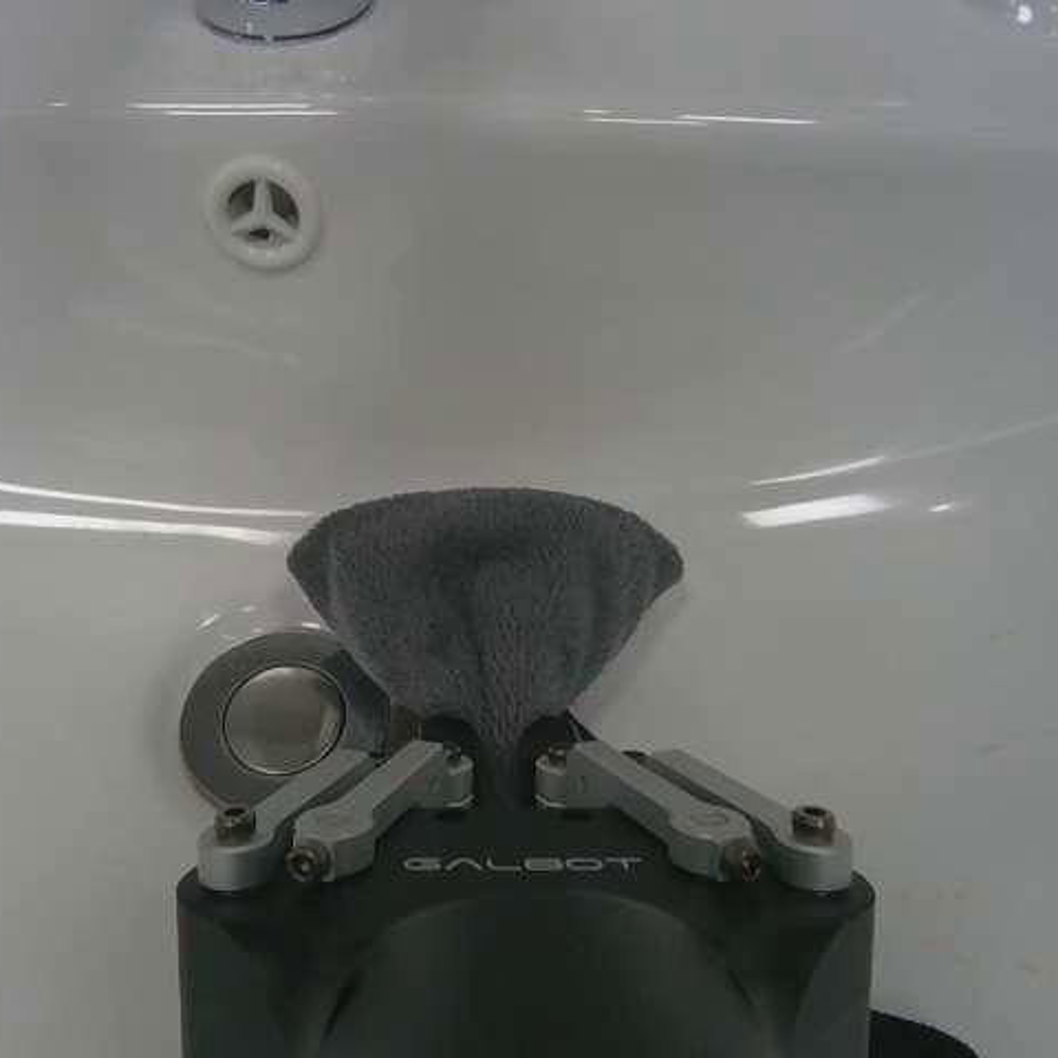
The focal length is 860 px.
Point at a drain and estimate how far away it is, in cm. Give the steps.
Position in the image: (263, 208)
Edges: (208, 213), (318, 213)
Apparent size = 318 - 208 = 110 px
Physical size ≈ 2.7 cm
Distance = focal length · physical size / apparent size = 860 · 2.7 / 110 = 21.1 cm
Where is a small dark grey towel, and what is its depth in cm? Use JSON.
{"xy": [483, 605], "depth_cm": 18.2}
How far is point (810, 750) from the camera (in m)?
0.227
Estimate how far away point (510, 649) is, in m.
0.177
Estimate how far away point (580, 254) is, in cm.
21.6
